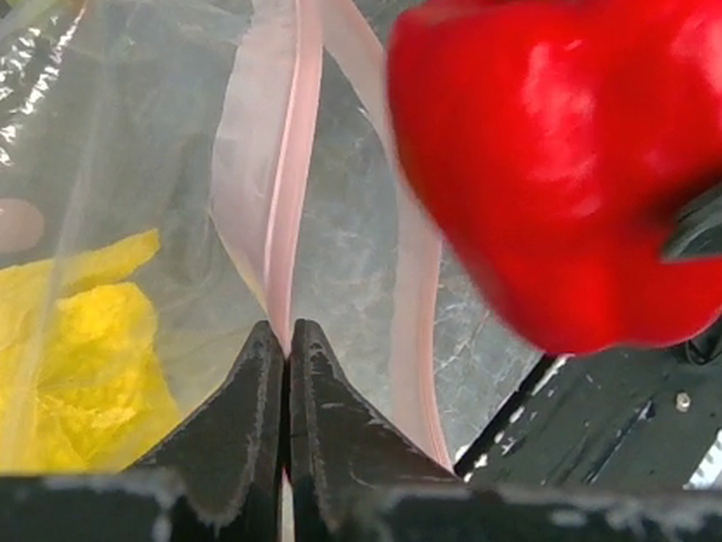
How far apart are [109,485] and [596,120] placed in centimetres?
11.3

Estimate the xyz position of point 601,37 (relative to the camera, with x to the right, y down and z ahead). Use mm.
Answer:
(38, -38, 123)

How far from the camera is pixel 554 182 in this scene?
0.430 ft

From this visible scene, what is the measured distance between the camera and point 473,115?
5.09 inches

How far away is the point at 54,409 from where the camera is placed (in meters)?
0.29

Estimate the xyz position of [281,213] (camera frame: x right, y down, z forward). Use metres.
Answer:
(-0.017, -0.012, 0.152)

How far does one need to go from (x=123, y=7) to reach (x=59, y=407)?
0.19m

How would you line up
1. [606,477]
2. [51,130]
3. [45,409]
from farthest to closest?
[606,477] → [51,130] → [45,409]

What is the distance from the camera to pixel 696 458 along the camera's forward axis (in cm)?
46.9

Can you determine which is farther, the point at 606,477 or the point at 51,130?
the point at 606,477

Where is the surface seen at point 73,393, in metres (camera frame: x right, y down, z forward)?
(-0.113, 0.048, 0.287)

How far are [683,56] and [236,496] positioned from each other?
0.10 meters

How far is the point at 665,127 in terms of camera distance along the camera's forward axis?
12.5cm

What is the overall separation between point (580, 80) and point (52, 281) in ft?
0.83

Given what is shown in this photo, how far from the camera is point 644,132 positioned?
0.414 feet

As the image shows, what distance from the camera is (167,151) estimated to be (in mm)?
356

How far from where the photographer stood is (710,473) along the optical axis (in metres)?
0.47

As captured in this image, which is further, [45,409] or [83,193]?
[83,193]

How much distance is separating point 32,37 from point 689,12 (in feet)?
1.03

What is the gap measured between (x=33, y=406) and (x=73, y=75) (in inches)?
6.40

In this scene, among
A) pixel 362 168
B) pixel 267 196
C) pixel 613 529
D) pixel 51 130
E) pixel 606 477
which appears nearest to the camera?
pixel 613 529

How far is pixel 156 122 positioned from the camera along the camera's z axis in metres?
0.36

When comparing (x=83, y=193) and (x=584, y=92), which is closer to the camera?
(x=584, y=92)
